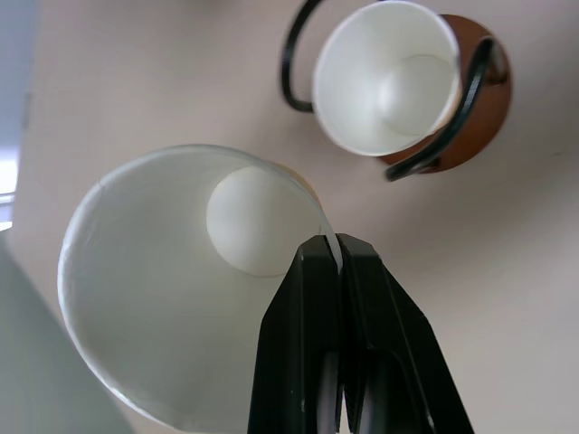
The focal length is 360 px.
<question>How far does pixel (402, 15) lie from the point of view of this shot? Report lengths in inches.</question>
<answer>Its depth is about 7.1 inches.</answer>
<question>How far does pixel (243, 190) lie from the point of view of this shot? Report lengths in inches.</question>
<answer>Its depth is about 5.8 inches.</answer>
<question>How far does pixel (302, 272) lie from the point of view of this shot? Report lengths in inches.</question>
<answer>Its depth is about 2.8 inches.</answer>
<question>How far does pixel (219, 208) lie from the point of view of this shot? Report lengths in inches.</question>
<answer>Its depth is about 6.0 inches.</answer>
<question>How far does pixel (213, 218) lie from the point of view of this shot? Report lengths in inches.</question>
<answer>Its depth is about 6.0 inches.</answer>
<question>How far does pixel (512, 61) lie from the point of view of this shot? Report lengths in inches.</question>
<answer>Its depth is about 8.9 inches.</answer>
